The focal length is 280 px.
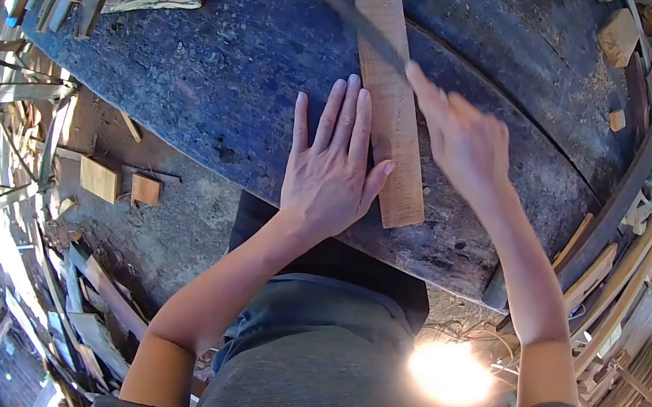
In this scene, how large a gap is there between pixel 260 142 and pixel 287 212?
8.3 centimetres

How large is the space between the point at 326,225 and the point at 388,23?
0.226 metres

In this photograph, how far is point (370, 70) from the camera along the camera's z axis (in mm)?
261

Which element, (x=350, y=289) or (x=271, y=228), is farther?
(x=350, y=289)

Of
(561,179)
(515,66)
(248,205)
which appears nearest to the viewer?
(515,66)

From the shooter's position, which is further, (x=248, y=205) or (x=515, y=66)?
(x=248, y=205)

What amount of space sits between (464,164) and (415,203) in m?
0.080

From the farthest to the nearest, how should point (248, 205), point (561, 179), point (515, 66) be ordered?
point (248, 205)
point (561, 179)
point (515, 66)

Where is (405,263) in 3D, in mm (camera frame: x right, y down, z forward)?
(101, 78, 340)

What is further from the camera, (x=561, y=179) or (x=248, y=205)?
(x=248, y=205)

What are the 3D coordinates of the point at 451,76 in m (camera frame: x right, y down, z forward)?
(0.143, -0.150, 0.275)

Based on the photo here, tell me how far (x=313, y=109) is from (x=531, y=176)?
30.7 centimetres

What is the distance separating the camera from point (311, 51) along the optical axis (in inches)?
10.51

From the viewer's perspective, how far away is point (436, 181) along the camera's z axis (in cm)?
30.9

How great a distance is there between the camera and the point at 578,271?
1.039ft

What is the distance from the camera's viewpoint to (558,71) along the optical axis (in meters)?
0.260

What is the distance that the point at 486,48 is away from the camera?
0.260m

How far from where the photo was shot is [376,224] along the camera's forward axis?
0.324 metres

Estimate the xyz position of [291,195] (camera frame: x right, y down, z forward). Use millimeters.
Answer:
(-36, -8, 287)

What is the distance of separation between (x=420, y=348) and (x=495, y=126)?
1.370 metres

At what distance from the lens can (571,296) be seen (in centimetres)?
31.9

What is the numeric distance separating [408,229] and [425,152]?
0.097 m

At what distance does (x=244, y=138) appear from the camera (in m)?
0.294
